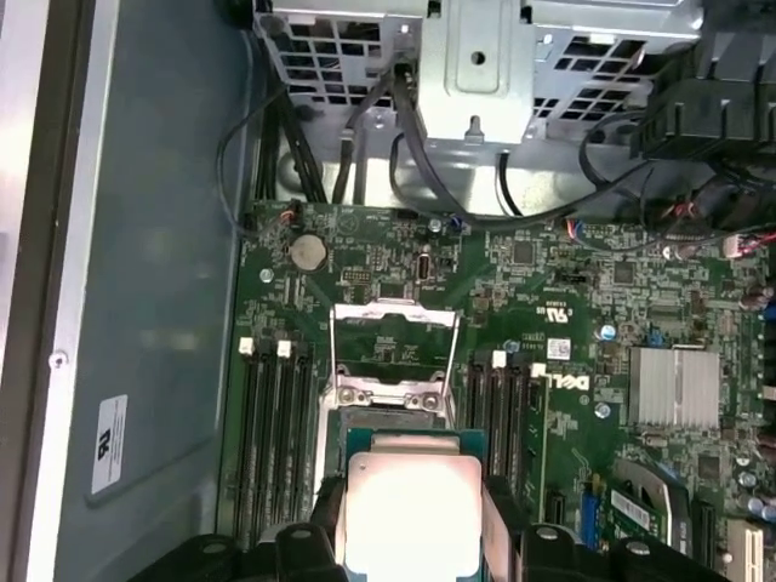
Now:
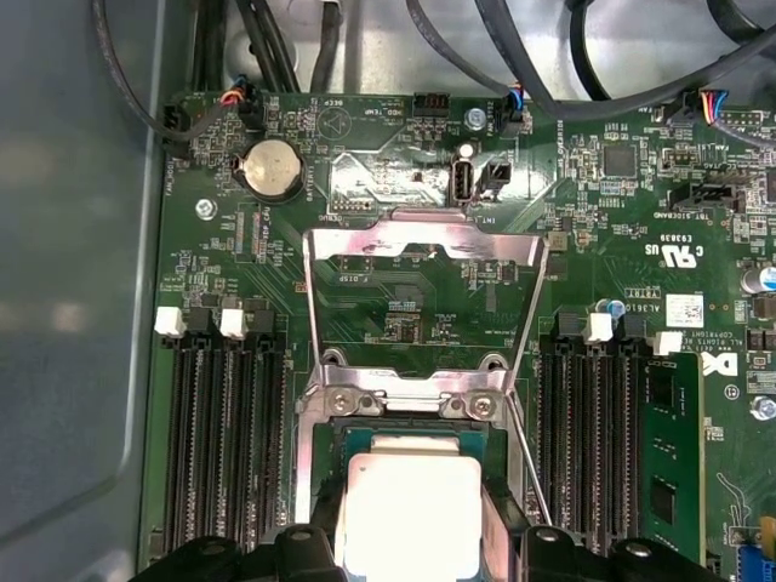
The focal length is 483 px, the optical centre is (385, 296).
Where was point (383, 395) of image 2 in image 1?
[371, 394]
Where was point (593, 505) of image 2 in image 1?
[494, 465]
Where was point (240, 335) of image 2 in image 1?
[288, 356]
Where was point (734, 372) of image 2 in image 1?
[586, 388]
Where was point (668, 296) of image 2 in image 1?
[549, 339]
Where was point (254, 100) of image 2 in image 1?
[299, 213]
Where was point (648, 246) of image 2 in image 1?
[538, 308]
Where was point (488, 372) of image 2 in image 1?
[434, 383]
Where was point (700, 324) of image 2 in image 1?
[567, 357]
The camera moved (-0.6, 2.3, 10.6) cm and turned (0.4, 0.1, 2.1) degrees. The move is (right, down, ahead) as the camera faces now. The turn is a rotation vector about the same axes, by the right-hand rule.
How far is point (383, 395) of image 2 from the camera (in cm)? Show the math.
Same point in image 1: (371, 394)
Lens distortion: small
Without the rotation = (371, 394) rotated by (-0.4, -0.1, -2.1) degrees = (374, 398)
Shift in x = 374 − 383 = -9 px, too small to triangulate
Depth ≈ 15.9 cm
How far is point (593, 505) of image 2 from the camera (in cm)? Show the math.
Same point in image 1: (494, 465)
Lens distortion: small
Without the rotation = (494, 465) rotated by (-0.4, -0.1, -2.1) degrees = (500, 465)
Shift in x = 500 − 593 = -93 px
Pixels from centre = 500 − 385 = 115 px
Depth = (focal length × move right − pixels from centre × move ahead) / shift = (483 × (-0.6) − 115 × 10.6) / (-93) = (-289.8 − 1219) / (-93) = -1508.8 / (-93) = 16.2 cm
